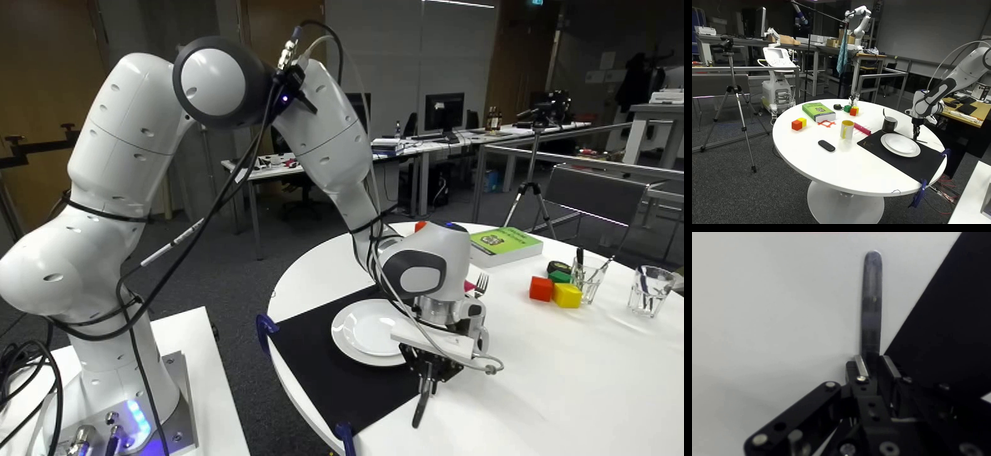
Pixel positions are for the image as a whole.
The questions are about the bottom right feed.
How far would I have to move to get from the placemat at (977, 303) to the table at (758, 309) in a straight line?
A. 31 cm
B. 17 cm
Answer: B
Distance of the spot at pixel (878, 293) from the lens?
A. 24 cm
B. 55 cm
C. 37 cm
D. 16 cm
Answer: D
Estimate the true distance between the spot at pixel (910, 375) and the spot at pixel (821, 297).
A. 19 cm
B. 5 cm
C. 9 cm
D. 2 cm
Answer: C
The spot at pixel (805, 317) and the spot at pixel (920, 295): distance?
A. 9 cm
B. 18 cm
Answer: A
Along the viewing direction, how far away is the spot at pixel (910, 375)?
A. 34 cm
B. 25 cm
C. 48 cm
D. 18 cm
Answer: D
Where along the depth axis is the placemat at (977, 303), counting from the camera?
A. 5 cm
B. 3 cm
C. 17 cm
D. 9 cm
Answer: C
